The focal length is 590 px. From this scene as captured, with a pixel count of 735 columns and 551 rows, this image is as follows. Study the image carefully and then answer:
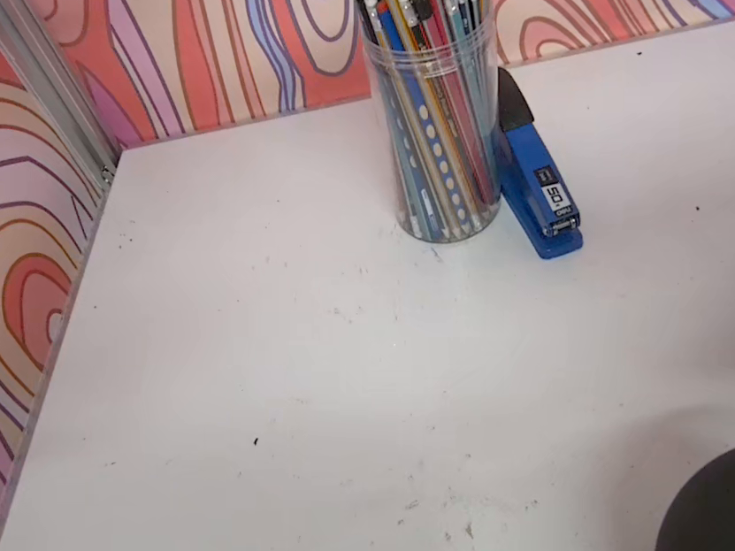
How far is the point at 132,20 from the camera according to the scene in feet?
1.892

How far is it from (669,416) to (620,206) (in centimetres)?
16.8

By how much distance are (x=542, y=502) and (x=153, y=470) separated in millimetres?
250

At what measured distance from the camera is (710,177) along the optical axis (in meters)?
0.454

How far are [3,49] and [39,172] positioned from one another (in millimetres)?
101

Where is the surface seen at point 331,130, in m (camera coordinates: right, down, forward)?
(-0.035, -0.129, 0.586)

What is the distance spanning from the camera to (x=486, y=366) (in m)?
0.389

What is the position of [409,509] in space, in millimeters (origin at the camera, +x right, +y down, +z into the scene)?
(24, 129, 339)

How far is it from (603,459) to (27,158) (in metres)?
0.531

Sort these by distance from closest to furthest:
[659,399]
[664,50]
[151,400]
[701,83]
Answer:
[659,399]
[151,400]
[701,83]
[664,50]

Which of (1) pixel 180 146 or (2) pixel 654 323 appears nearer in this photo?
(2) pixel 654 323

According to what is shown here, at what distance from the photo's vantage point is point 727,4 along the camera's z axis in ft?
1.942

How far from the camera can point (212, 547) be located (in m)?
0.349

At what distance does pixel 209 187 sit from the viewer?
22.34 inches

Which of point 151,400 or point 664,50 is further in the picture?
point 664,50

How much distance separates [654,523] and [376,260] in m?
0.255

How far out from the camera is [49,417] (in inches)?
17.21

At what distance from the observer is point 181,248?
0.522 meters

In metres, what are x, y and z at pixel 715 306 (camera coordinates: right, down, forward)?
(0.226, 0.020, 0.384)

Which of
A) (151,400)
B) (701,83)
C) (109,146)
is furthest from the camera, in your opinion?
(109,146)

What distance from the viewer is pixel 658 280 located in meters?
0.405

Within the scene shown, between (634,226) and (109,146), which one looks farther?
(109,146)

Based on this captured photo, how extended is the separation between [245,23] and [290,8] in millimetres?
46
